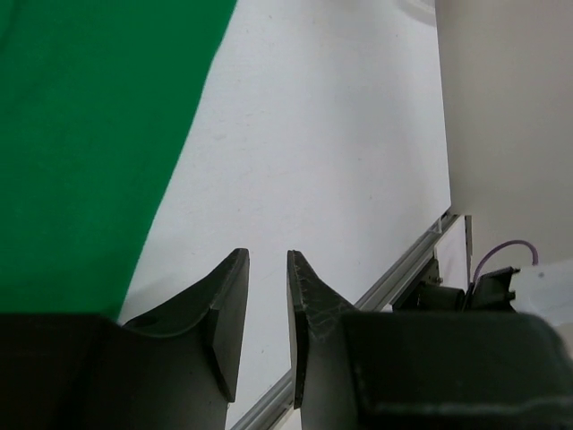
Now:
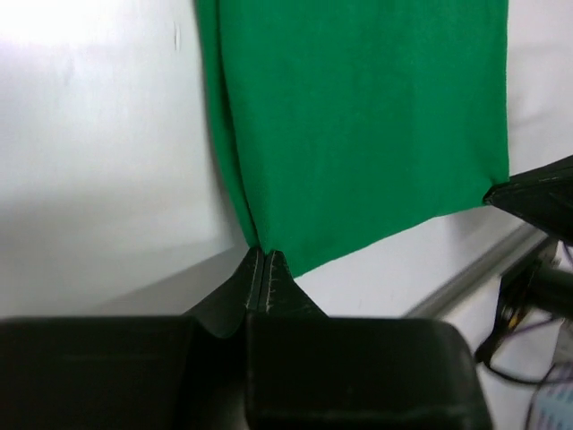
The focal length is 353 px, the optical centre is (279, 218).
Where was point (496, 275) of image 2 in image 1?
[386, 302]
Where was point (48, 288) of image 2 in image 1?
out of view
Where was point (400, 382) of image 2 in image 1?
on the gripper
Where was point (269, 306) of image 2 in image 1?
on the gripper
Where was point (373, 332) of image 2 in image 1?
on the gripper
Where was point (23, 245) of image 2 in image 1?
out of view
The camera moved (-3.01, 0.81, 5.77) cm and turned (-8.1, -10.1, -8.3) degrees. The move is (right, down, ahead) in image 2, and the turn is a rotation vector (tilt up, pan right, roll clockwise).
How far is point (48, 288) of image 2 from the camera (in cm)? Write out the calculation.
Match in image 1: out of view, so can't triangulate
Estimated depth ~ 11.8 cm
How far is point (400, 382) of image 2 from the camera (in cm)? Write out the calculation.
Match in image 1: it moves with the camera, so can't triangulate
Estimated depth ~ 3.0 cm
